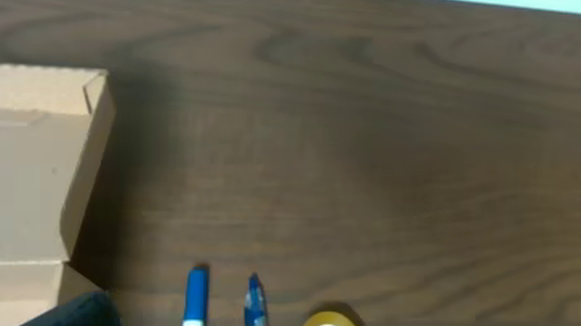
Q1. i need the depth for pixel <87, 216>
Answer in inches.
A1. Roughly 18.0 in

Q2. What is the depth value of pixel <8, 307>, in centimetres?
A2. Roughly 42.2 cm

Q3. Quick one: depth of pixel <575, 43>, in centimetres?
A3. Roughly 55.1 cm

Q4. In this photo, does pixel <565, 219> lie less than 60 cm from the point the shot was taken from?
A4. Yes

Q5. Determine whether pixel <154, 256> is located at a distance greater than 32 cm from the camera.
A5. Yes

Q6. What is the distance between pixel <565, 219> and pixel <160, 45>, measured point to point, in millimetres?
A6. Roughly 427 mm

